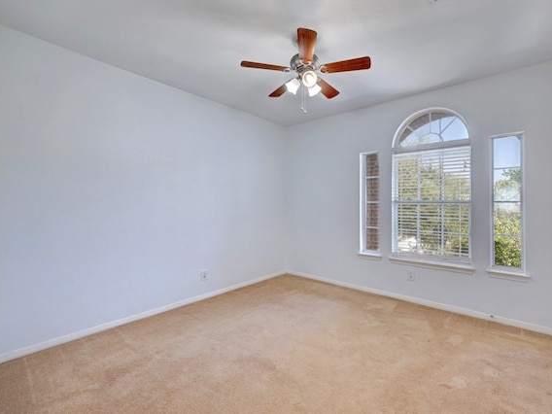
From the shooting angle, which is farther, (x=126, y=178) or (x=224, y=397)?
(x=126, y=178)

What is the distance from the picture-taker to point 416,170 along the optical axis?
3.53 m

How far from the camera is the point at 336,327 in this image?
110 inches

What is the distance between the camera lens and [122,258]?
9.92ft

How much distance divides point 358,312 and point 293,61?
2756 mm

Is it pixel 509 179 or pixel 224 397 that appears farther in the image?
pixel 509 179

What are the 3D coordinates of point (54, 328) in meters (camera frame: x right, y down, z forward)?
(-2.00, 1.11, 2.59)

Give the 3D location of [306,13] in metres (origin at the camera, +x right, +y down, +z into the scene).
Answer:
(0.23, -1.43, 2.01)

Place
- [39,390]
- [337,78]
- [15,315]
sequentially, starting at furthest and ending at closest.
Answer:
[337,78], [15,315], [39,390]

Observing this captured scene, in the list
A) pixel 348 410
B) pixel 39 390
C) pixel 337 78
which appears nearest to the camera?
pixel 348 410

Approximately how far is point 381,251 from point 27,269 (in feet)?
12.6

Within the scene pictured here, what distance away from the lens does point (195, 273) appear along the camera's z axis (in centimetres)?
366

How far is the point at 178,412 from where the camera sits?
1.74 meters

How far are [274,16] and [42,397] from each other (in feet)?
10.3

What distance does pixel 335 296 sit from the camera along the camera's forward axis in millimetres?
3717

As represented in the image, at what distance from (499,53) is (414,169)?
1.46 meters

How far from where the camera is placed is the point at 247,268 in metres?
4.33

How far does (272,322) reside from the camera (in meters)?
2.99

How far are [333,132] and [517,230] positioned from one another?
2660 millimetres

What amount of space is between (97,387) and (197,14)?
282cm

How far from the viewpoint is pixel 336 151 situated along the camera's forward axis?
427 centimetres

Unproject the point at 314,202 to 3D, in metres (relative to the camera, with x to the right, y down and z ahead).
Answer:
(0.66, -0.07, 4.58)

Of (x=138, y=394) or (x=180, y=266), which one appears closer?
(x=138, y=394)
